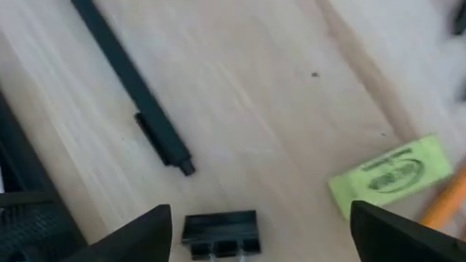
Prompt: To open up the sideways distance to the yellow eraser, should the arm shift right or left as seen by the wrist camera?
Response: Left.

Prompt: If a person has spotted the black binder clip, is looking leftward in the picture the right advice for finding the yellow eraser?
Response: No.

